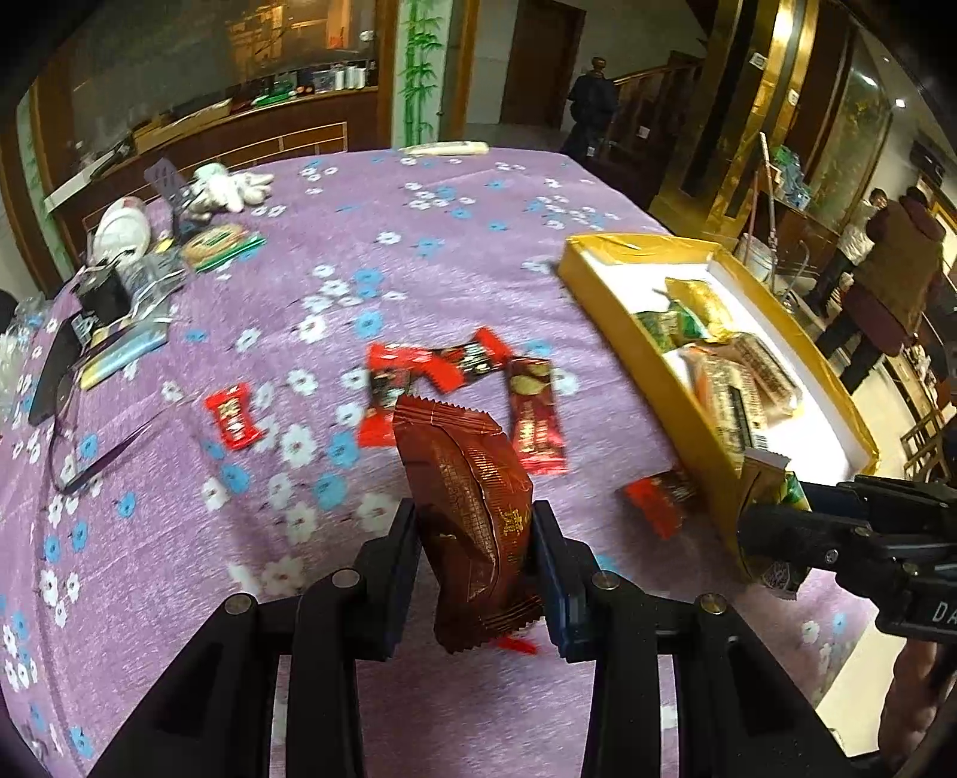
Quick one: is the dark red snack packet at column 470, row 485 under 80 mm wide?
yes
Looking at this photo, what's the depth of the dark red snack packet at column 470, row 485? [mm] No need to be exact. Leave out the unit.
102
